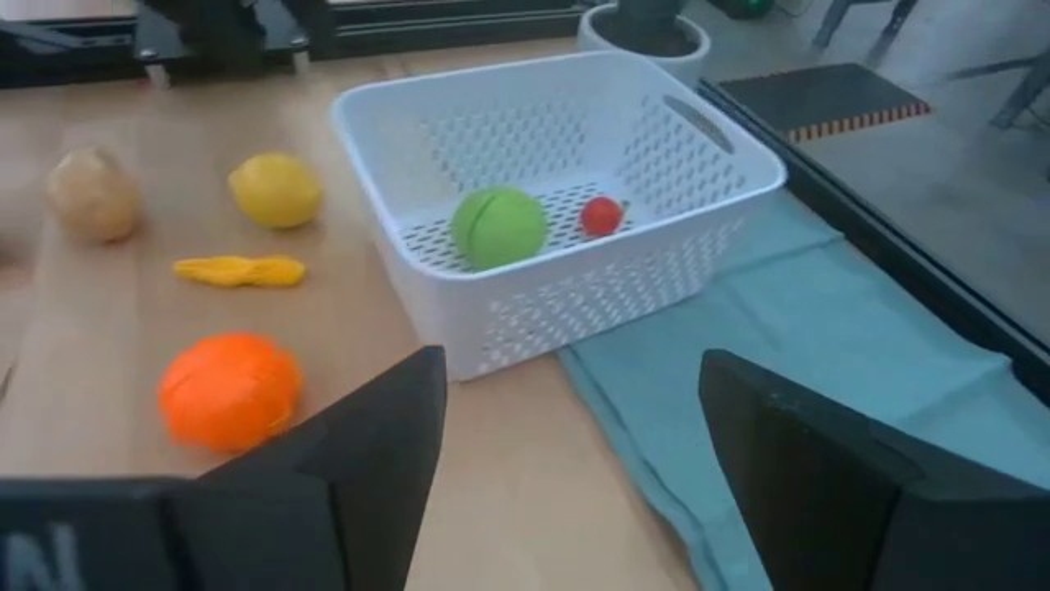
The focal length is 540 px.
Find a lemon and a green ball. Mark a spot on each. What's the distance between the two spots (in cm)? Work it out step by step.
Lemon: pixel (274, 186), depth ≈ 29.9 cm
Green ball: pixel (497, 220), depth ≈ 28.6 cm
Offset across the image ≈ 12.8 cm
Depth offset = 29.9 - 28.6 = 1.3 cm
Total distance = √(offset across the image² + depth offset²) = √(12.8² + 1.3²) = 12.9 cm
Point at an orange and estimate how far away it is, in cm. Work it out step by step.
Location: (232, 383)
Edge pixels: (166, 373), (294, 409)
Apparent size = √((294 - 166)² + (409 - 373)²) = 133 px
Physical size ≈ 5.2 cm
Distance from the camera = focal length × physical size / apparent size = 540 × 5.2 / 133 = 21.1 cm
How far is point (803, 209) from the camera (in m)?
0.385
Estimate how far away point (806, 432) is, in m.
0.074
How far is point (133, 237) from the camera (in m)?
0.307
